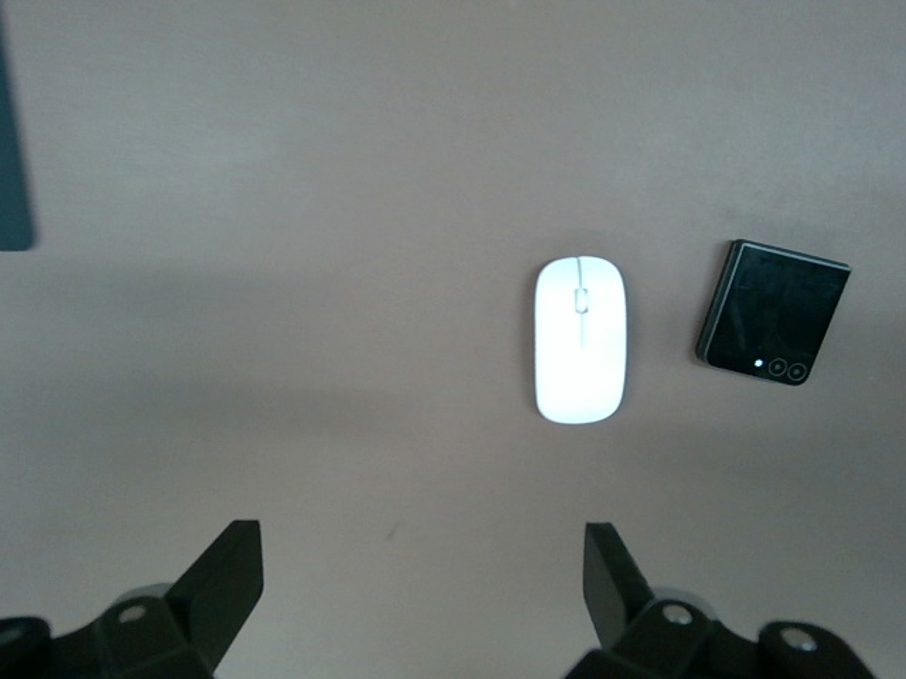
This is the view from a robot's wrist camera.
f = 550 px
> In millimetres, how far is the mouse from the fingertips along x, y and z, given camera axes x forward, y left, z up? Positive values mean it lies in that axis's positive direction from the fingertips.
178, -87, 96
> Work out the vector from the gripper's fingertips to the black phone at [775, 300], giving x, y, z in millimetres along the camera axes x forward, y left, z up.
185, -214, 91
